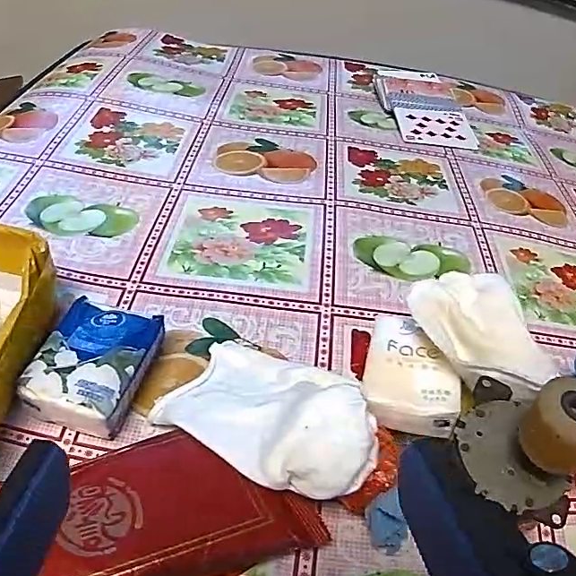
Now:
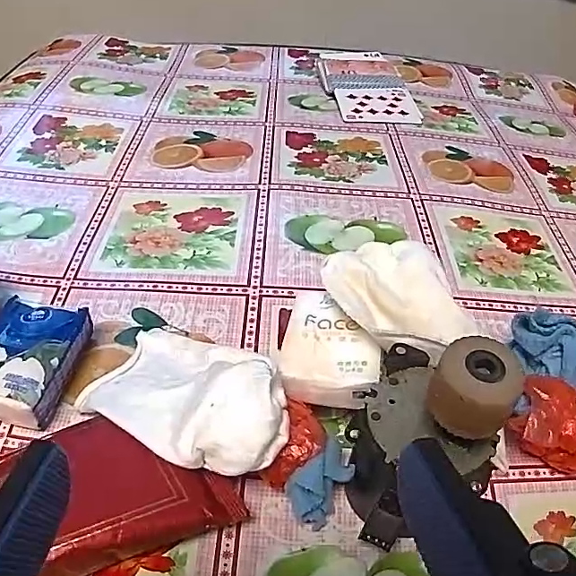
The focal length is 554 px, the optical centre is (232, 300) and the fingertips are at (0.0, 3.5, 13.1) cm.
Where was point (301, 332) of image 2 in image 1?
[384, 357]
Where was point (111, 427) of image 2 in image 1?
[193, 443]
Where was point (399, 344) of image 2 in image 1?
[484, 377]
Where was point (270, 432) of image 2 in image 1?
[363, 458]
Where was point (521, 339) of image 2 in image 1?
out of view
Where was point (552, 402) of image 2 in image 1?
out of view
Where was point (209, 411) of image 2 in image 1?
[303, 434]
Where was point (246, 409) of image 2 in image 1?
[343, 435]
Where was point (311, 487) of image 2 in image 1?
[393, 513]
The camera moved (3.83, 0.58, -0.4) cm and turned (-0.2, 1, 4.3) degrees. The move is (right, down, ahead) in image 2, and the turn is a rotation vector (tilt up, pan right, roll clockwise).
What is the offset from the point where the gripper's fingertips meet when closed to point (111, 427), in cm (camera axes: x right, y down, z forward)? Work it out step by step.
Same point in image 1: (193, 443)
Lens distortion: small
With the camera's turn undone = (193, 443) rotated by (0.2, -1, -4.3) degrees = (194, 444)
Shift in x = 194 - 111 = 83 px
Pixels from centre = 194 - 232 = -38 px
Depth = (focal length · move right - pixels from centre · move ahead) / shift = (554 · 3.83 - (-38) · (-0.4)) / 83 = (2121.82 - 15.2) / 83 = 2106.62 / 83 = 25.4 cm
Right of the camera ≈ -5.7 cm
Down from the camera ≈ 6.0 cm
Offset = (right, down, depth) - fingertips = (-5.7, 6.0, 25.4) - (0.0, 3.5, 13.1) = (-5.7, 2.5, 12.3) cm
Between the fingers? no
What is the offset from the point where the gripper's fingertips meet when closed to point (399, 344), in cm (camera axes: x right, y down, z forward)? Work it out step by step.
Same point in image 1: (484, 377)
Lens distortion: too large to triangulate
Estimated depth ≈ 23.5 cm
Right of the camera ≈ 7.3 cm
Down from the camera ≈ 1.9 cm
Offset = (right, down, depth) - fingertips = (7.3, 1.9, 23.5) - (0.0, 3.5, 13.1) = (7.3, -1.6, 10.4) cm
Between the fingers? no
